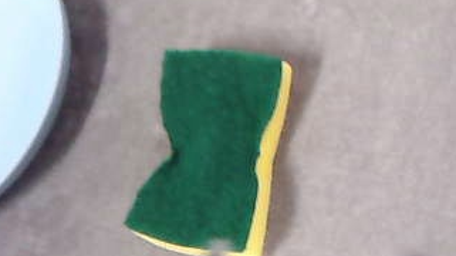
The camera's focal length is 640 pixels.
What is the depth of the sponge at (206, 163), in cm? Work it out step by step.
True size ≈ 10.1 cm
Opposite edges: (191, 253), (225, 51)
Size in pixels = √((225 − 191)² + (253 − 51)²) = 205 px
Depth = focal length × true size / size in pixels = 640 × 10.1 / 205 = 31.5 cm
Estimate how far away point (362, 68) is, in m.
0.34
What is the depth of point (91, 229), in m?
0.36
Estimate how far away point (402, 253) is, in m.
0.31
